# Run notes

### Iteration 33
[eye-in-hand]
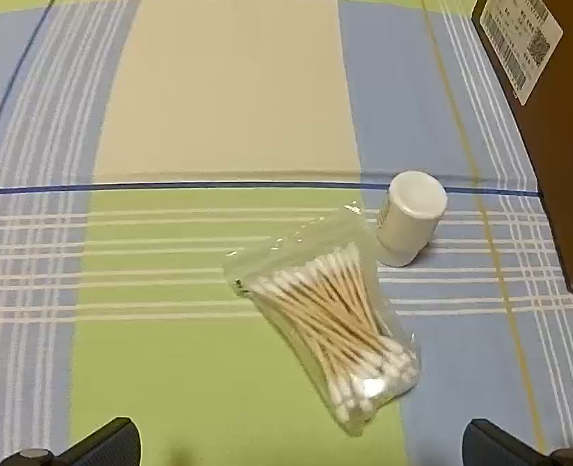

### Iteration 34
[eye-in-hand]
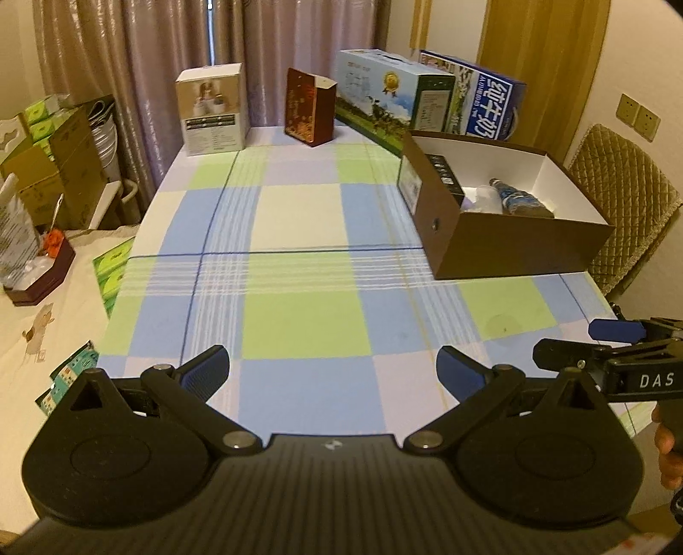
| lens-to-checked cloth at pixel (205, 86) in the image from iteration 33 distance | 31 centimeters |
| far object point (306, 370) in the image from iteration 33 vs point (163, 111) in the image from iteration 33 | Point (163, 111) in the image from iteration 33 |
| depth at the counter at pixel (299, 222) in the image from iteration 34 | 50 centimeters |
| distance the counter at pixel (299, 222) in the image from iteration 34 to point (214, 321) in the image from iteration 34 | 21 centimeters |
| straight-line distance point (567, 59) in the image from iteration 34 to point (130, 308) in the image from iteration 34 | 125 centimeters |
